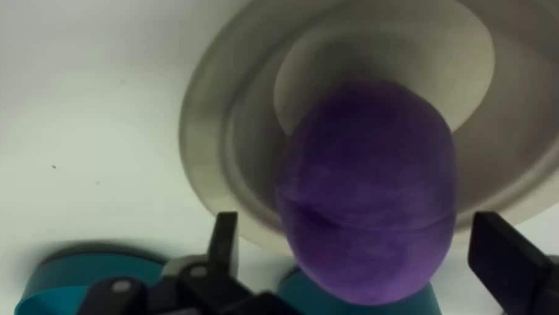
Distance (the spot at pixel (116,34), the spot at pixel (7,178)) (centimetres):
10.8
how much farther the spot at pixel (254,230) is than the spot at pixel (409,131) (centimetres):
5.5
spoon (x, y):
Not in this picture
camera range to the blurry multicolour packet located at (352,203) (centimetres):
Not in view
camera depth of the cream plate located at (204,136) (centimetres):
16.2
